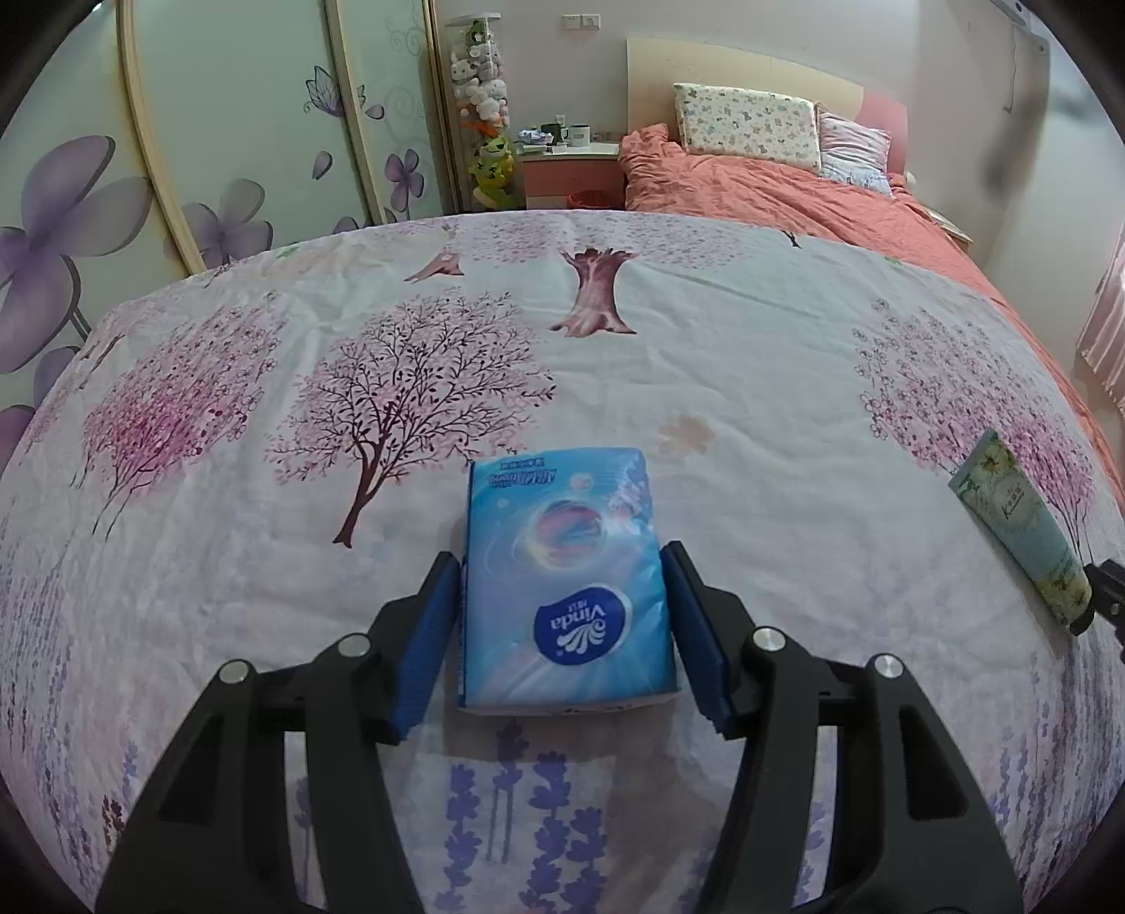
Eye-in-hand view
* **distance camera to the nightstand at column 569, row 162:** 1.462 meters
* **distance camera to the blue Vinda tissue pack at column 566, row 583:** 0.102 meters
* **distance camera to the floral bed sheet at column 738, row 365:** 0.179 meters
